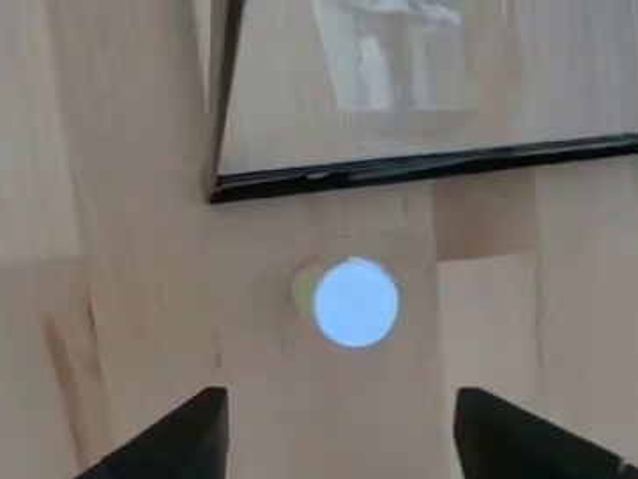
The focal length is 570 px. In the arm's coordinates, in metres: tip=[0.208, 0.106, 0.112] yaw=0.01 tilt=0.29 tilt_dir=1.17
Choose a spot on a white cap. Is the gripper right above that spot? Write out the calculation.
White cap: at (356, 301)
Spot straight below the gripper: (281, 333)
Offset right in the picture ≈ 0.016 m
Offset up in the picture ≈ 0.017 m
Picture right, in the arm's axes = (cos(yaw), sin(yaw)) = (cos(0.01), sin(0.01)) = (1.000, 0.010)
Picture up, in the arm's axes = (-sin(yaw), cos(yaw)) = (-0.010, 1.000)
Move = offset right × picture right + offset up × picture up = 0.016 × (1.000, 0.010) + 0.017 × (-0.010, 1.000) = (0.016, 0.017) m
New position = tip + move = (0.208, 0.106) + (0.016, 0.017) = (0.224, 0.123) m
Length of the move = √(0.016² + 0.017²) = 0.023 m
Lined up (within 0.02 m)? 0.023 ≥ 0.02, so no
